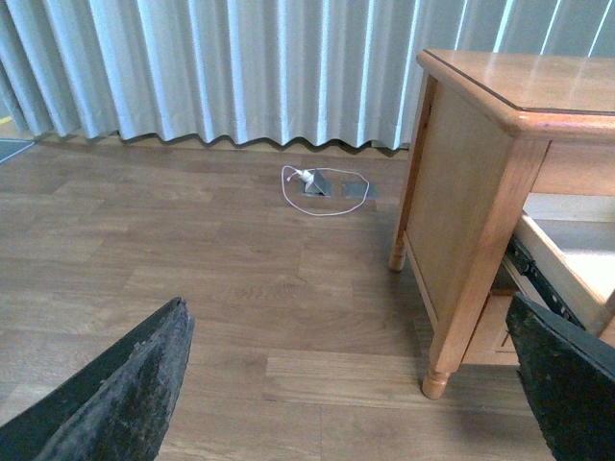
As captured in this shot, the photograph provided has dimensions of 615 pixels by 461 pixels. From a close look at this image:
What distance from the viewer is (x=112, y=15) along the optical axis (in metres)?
1.33

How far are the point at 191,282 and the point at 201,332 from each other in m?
0.17

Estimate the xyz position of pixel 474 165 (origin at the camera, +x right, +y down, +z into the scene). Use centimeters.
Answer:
(21.4, -9.0, 48.8)

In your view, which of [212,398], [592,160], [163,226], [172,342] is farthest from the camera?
[163,226]

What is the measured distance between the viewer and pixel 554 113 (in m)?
0.37

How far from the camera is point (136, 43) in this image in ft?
4.54

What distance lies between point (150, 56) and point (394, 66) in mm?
892

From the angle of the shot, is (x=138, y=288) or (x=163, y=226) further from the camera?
(x=163, y=226)

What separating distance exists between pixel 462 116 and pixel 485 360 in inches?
14.68

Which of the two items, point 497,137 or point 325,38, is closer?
point 497,137

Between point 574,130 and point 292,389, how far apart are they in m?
0.57

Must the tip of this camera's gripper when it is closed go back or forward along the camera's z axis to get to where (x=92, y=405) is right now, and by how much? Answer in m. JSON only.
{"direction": "back", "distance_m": 0.039}

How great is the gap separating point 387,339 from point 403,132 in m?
1.00

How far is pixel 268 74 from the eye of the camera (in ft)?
4.80

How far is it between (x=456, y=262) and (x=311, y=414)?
13.79 inches

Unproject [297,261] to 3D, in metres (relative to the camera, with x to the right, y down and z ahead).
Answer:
(-0.025, 0.067, 1.006)

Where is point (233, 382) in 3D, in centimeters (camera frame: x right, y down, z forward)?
(-13.3, 26.7, 69.7)

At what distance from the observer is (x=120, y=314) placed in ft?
2.73

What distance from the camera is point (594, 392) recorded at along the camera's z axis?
7.2 cm

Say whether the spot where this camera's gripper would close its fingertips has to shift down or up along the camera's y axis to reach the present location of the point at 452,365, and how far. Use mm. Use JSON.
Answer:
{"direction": "down", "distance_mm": 188}

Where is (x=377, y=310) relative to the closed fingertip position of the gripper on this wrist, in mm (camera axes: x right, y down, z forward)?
(147, 149, 761)

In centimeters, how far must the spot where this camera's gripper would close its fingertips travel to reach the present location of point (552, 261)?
38.7

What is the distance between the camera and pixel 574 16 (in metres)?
1.20

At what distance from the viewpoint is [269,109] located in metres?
1.55

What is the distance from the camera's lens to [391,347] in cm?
77.5

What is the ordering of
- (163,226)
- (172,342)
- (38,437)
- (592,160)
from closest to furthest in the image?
(38,437) → (172,342) → (592,160) → (163,226)
